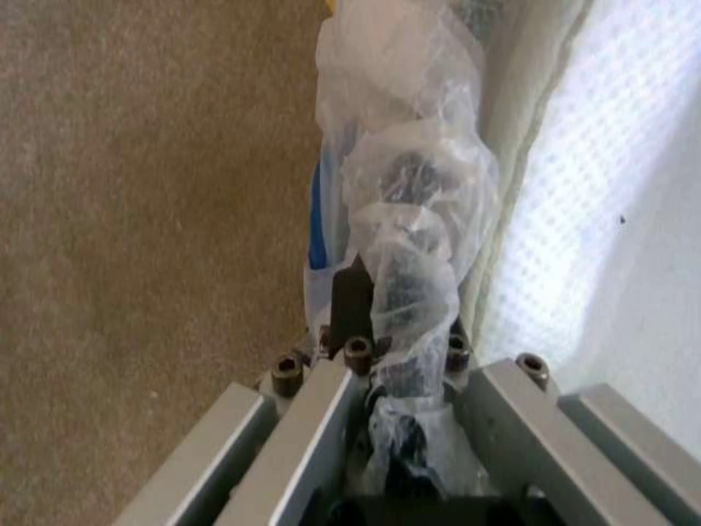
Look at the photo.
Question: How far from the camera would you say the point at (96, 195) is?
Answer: approx. 0.373 m

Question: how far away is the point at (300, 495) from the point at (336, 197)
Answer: approx. 0.090 m

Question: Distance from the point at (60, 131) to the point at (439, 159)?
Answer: approx. 0.438 m

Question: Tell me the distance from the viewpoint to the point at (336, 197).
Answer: approx. 0.142 m

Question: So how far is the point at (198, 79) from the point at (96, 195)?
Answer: approx. 0.144 m

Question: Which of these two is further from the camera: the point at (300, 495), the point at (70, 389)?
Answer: the point at (70, 389)

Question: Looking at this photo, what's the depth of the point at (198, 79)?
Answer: approx. 0.404 m

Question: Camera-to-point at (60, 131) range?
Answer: approx. 0.378 m

